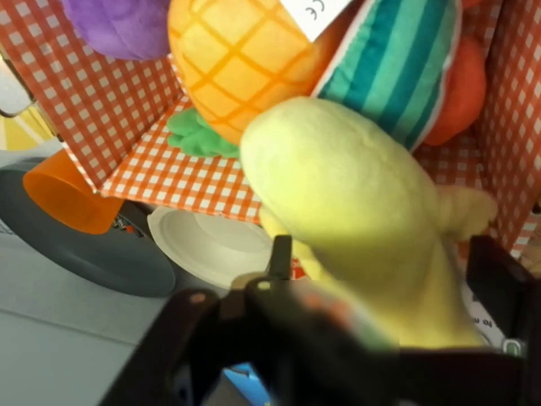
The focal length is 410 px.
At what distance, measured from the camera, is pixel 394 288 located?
0.153m

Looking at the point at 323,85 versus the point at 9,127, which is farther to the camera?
the point at 9,127

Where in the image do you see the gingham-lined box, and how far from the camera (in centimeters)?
(535, 101), 16.3 centimeters

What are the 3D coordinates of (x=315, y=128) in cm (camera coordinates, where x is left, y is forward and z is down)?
(-1.6, 14.6, -2.6)

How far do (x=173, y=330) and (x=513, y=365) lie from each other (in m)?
0.078

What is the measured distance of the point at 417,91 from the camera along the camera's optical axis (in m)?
0.153

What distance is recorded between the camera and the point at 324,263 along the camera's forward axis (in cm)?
15.8

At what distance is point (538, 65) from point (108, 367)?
0.566 meters

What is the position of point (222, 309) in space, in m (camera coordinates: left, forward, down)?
(0.013, 0.118, 0.030)

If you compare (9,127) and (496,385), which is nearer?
(496,385)

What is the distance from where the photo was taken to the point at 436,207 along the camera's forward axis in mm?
154

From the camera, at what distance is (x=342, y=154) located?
0.144m

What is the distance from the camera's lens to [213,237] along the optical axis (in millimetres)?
471

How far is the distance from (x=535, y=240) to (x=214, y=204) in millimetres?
186

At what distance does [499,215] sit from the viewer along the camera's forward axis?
20.1 centimetres

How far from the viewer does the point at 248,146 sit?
154 millimetres

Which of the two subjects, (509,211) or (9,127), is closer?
(509,211)

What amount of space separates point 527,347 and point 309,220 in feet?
0.269
